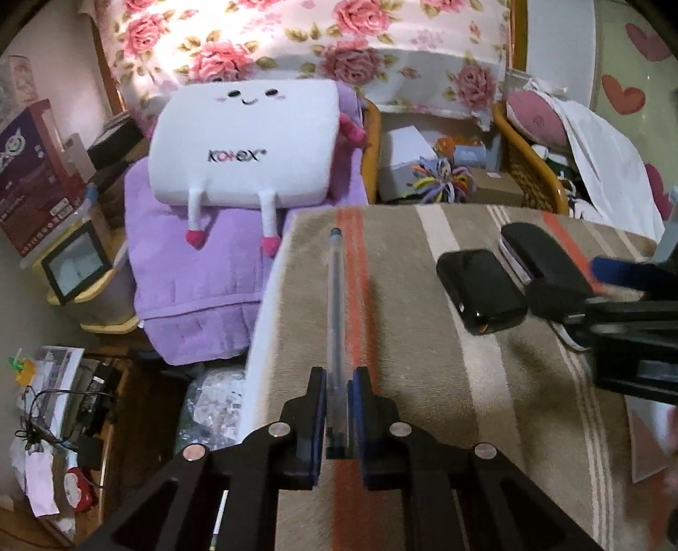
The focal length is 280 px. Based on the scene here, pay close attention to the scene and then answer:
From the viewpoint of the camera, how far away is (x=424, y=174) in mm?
541

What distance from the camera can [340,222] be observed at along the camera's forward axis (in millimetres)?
306

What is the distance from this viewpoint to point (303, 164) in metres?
0.437

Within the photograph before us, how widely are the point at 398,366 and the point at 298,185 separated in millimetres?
359

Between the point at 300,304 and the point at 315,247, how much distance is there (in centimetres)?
7.2

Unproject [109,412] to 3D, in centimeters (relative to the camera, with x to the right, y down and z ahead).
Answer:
(-45.6, 25.5, 35.9)

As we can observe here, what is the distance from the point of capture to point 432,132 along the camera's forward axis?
0.828m

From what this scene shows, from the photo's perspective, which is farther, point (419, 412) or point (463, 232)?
point (463, 232)

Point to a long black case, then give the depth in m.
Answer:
[545, 265], 0.208 m

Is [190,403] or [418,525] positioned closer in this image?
[418,525]

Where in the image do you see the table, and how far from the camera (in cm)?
(432,396), 16.7 cm

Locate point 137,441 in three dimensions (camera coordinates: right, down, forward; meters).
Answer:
(-0.434, 0.341, 0.398)

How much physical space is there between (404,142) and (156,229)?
2.043 ft

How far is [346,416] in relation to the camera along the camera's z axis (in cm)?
10.2

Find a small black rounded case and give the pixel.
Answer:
(479, 292)

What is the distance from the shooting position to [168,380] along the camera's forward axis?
0.564 metres

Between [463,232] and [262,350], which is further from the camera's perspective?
[463,232]

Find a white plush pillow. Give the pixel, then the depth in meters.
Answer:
[246, 147], 0.438 meters

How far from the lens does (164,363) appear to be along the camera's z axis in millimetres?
566

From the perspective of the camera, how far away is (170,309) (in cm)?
46.6

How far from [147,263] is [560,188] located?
929 mm

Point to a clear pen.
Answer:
(336, 297)
